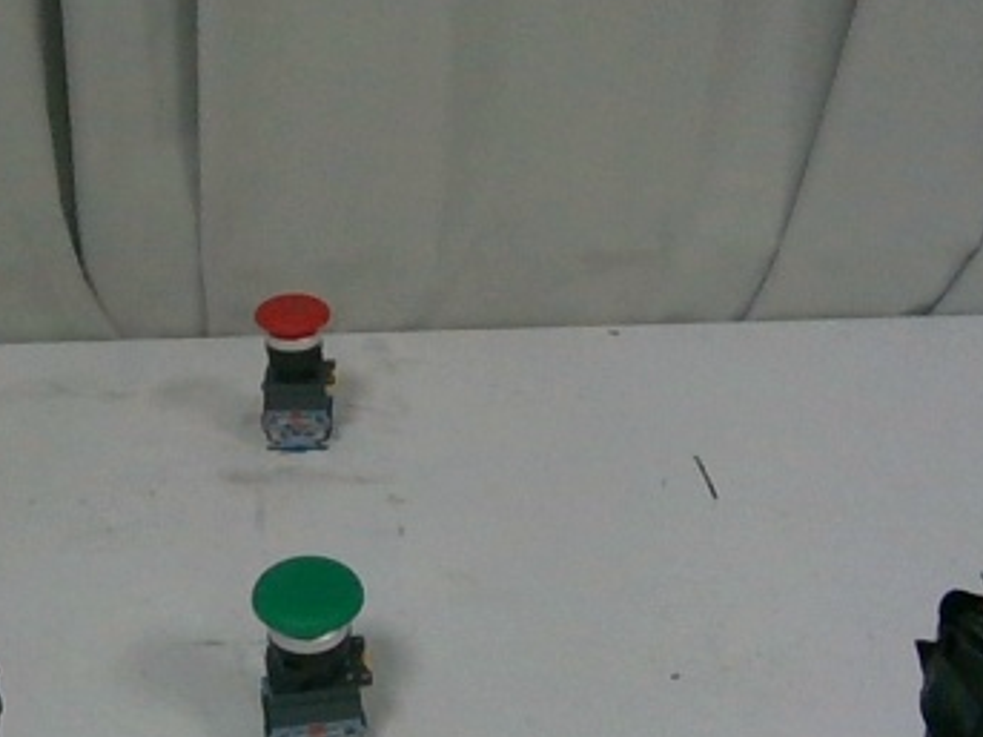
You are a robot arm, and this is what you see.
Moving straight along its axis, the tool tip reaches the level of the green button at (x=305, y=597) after 230 millimeters.
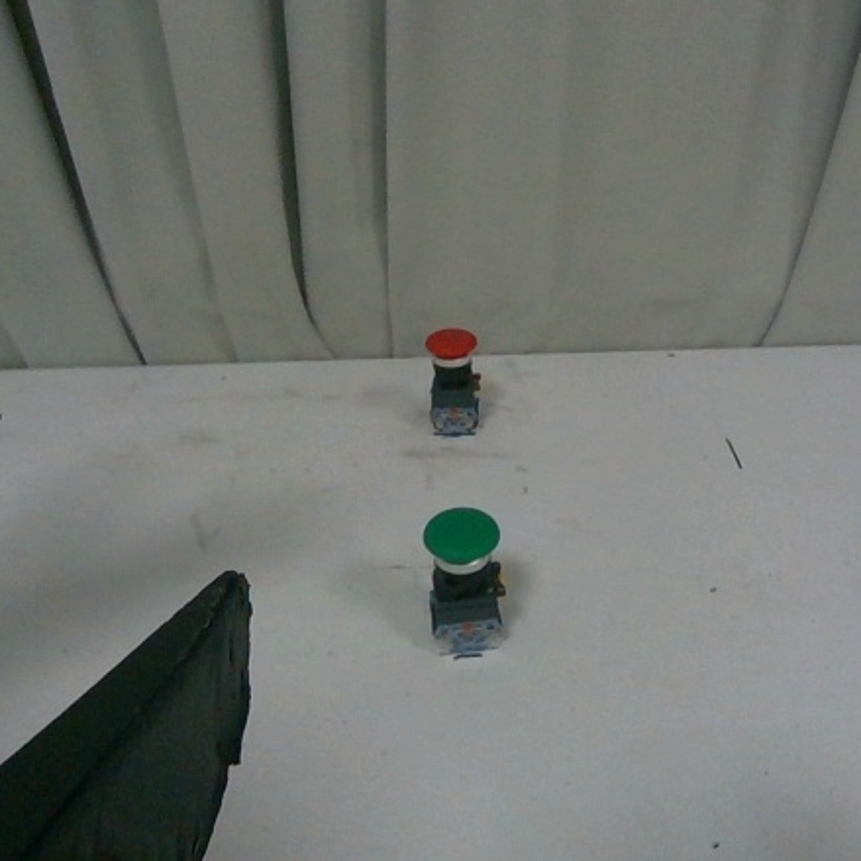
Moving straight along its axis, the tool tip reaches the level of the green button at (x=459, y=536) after 230 millimeters.
